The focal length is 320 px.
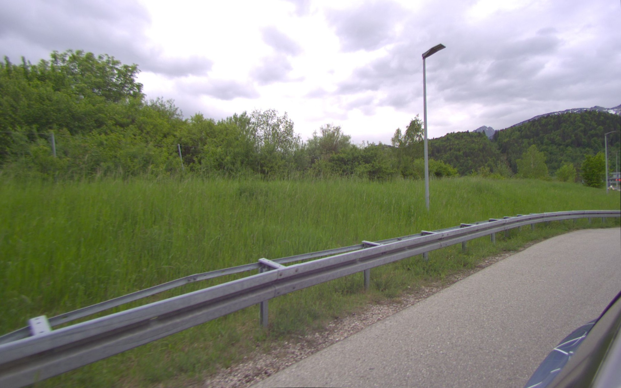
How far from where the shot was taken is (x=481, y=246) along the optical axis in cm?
802

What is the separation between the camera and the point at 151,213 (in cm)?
595

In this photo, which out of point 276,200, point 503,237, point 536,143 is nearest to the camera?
point 276,200

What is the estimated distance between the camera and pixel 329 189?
1029 cm

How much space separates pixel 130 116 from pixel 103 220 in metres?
11.9

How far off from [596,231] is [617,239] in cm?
217

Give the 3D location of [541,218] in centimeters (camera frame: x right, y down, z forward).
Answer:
(815, 95, 1112)

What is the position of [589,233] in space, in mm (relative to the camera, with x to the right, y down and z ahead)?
(9969, 1468, 11313)

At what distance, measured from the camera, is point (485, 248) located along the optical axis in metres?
8.03

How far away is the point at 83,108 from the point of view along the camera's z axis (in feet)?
45.6

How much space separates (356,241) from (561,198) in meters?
18.8

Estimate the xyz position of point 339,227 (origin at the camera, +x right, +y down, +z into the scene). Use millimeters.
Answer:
(787, 842, 7553)

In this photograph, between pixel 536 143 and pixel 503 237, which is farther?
pixel 536 143

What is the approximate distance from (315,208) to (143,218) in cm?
401

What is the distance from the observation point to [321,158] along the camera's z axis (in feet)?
56.4

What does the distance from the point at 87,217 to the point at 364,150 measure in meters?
17.3

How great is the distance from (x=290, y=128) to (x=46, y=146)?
38.3ft

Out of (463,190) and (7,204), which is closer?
(7,204)

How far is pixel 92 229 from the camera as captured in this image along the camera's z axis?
488 cm

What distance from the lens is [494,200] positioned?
15.9m

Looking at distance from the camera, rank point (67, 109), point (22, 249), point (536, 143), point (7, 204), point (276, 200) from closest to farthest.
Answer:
1. point (22, 249)
2. point (7, 204)
3. point (276, 200)
4. point (67, 109)
5. point (536, 143)

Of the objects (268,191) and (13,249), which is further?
(268,191)

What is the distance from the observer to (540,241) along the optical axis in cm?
942
